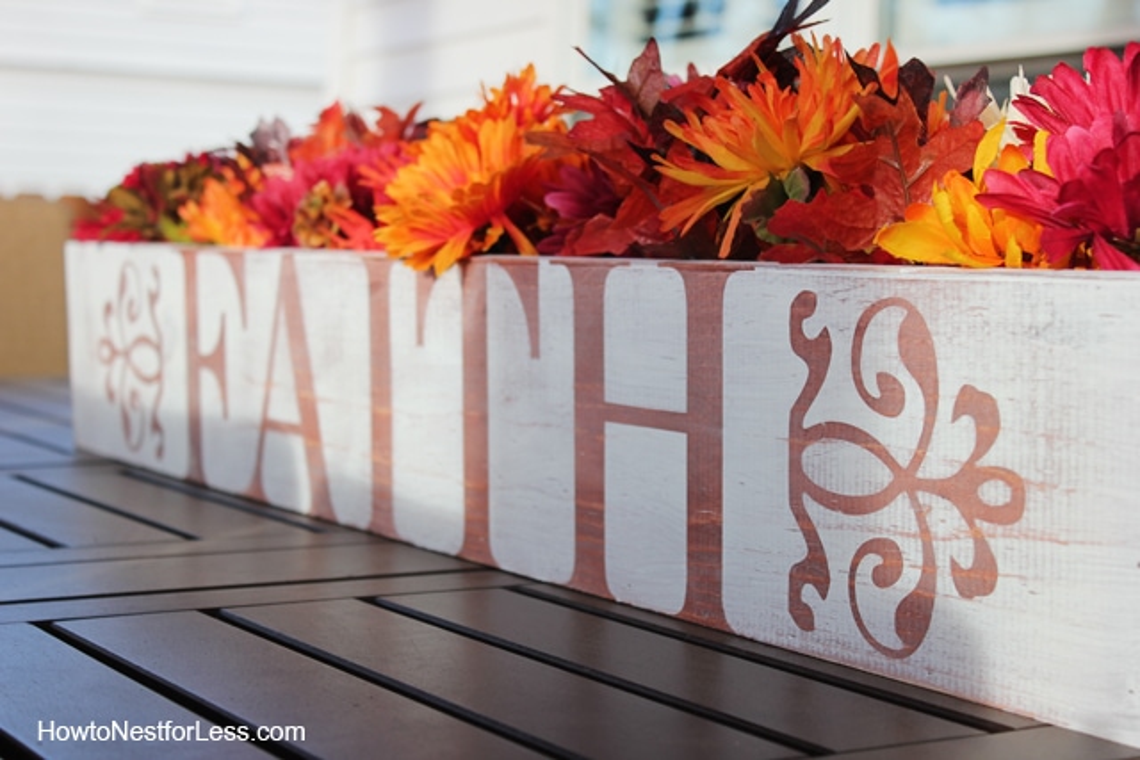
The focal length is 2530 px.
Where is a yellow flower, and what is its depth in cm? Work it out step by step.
Location: (763, 136)
Edges: (661, 212), (850, 68)
Size in pixels = √((850 - 661)² + (212 - 68)²) = 238 px
True size ≈ 10.0 cm
Distance from the camera = focal length · true size / size in pixels = 2530 · 10.0 / 238 = 106.3 cm
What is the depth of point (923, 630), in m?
0.991
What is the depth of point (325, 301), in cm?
138.6
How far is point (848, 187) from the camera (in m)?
1.051
